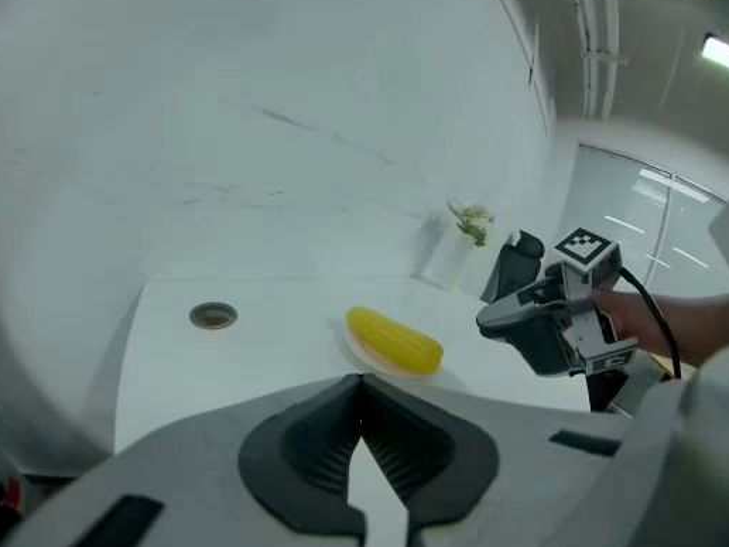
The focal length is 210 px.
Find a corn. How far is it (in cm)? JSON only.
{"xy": [411, 349], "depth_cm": 27.4}
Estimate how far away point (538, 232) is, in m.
1.932
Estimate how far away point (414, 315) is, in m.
0.475
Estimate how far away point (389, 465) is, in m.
0.080
